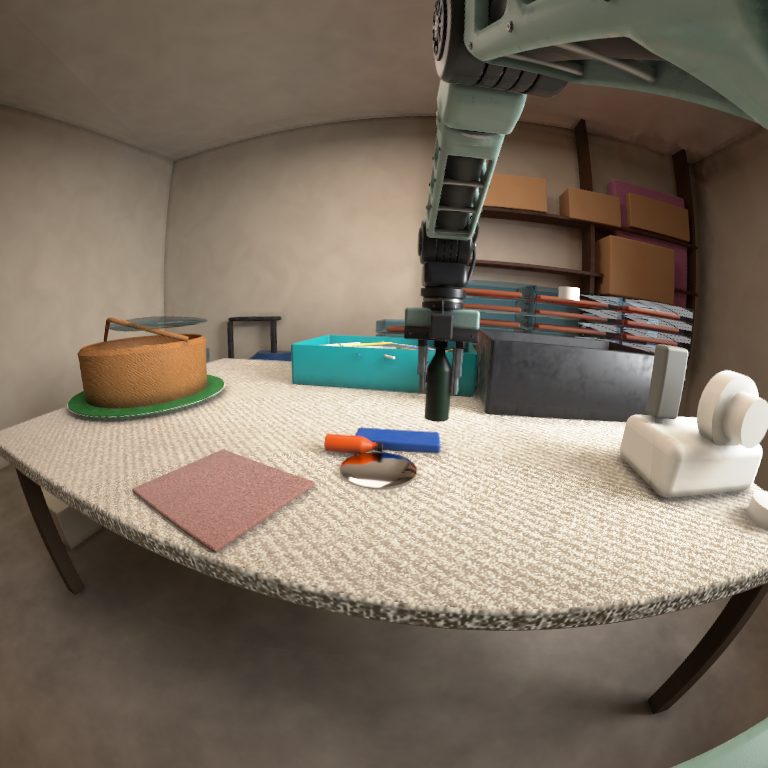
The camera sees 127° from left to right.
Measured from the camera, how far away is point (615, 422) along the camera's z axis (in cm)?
106.7

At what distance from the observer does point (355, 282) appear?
302.3 cm

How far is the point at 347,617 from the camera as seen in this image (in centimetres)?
106.2

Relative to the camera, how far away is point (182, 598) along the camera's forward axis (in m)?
1.017

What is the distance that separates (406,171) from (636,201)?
208.7 cm

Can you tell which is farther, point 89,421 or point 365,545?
point 89,421

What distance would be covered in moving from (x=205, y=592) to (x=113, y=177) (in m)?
3.752

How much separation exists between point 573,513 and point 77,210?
394.5 cm

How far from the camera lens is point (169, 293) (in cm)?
341.1

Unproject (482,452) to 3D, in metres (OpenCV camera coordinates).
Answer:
(0.252, 0.175, 0.848)

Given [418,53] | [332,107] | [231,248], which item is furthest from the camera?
[231,248]

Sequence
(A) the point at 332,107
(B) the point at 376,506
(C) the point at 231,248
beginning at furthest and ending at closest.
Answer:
(C) the point at 231,248 > (A) the point at 332,107 > (B) the point at 376,506

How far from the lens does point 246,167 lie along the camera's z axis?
9.636 feet

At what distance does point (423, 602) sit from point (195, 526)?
0.377 meters

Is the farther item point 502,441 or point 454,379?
point 502,441

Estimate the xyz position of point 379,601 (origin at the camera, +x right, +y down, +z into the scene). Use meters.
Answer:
(-0.006, 0.279, 0.384)

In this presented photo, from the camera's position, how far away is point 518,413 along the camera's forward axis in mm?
1133

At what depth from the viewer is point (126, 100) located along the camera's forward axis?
159.2 cm

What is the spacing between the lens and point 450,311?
0.491m

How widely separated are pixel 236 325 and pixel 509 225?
2.815 metres

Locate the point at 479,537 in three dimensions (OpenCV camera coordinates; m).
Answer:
(0.156, 0.250, 0.512)

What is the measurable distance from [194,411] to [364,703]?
1099mm

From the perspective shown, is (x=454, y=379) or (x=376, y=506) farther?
(x=376, y=506)
